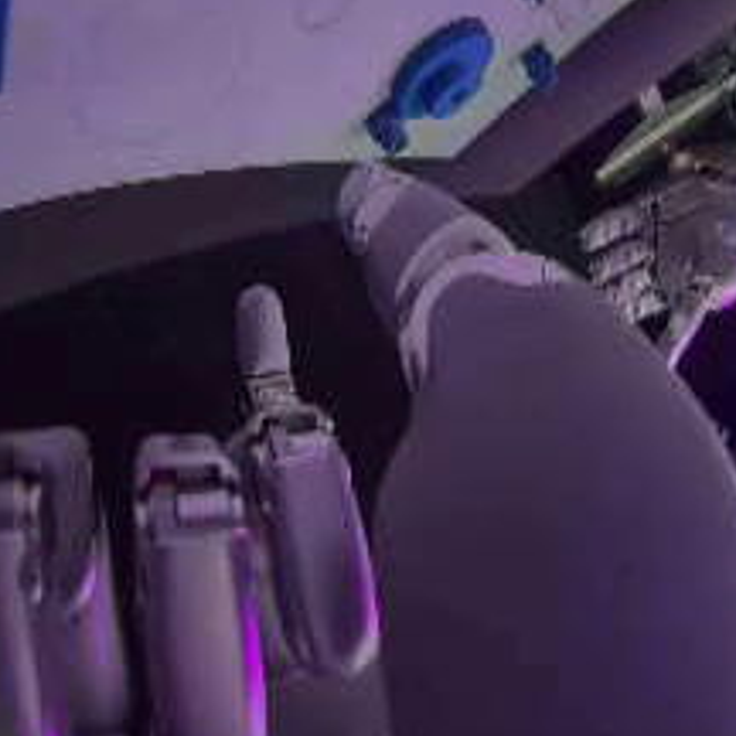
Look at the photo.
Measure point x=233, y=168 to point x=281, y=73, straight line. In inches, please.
2.2 inches

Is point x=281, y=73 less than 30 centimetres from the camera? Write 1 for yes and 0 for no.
1

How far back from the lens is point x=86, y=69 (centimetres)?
11.0 centimetres

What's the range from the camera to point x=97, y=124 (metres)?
0.131 metres

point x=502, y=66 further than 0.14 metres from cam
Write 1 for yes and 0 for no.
1

